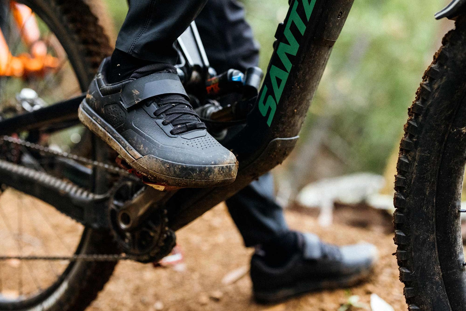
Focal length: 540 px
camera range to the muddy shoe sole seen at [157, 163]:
836 mm
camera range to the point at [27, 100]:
1277 mm
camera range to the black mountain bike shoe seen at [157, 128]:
860 mm
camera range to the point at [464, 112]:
768 mm
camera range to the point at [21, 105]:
1262 mm
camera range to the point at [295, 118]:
891 mm
